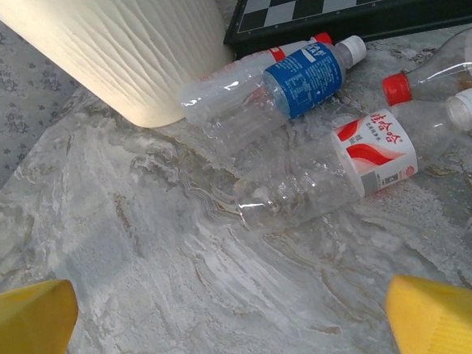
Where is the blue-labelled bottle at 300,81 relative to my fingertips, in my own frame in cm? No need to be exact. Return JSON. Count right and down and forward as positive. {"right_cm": 8, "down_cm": -2, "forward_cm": 28}
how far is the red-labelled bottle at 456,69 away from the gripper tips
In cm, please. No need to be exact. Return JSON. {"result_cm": 31}
